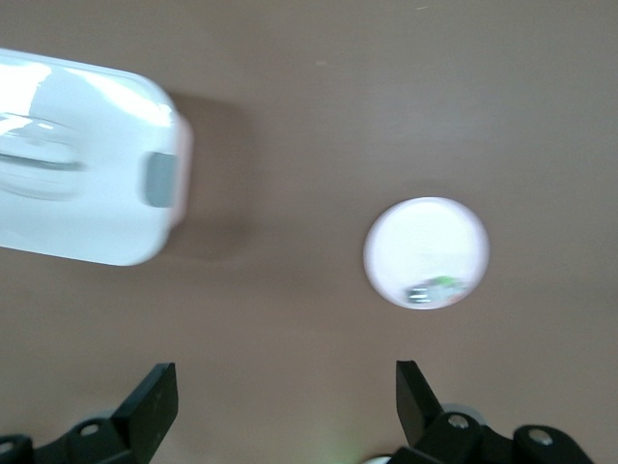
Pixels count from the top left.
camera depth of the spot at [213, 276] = 25.1 inches
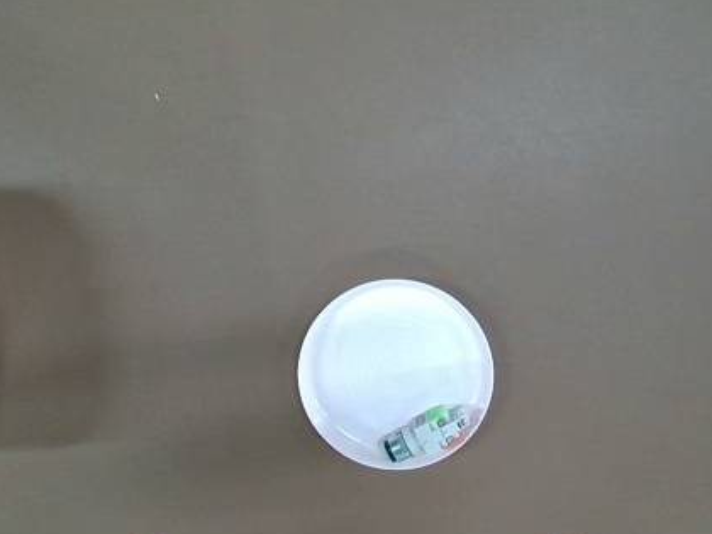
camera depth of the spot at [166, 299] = 25.4 inches
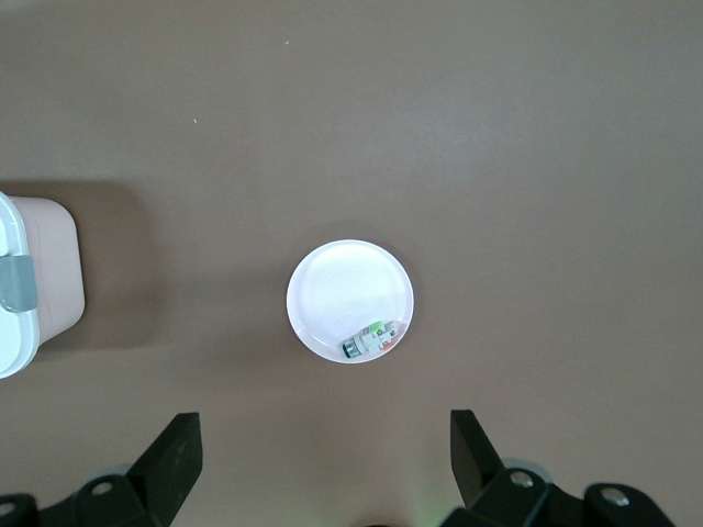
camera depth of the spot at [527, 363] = 25.3 inches
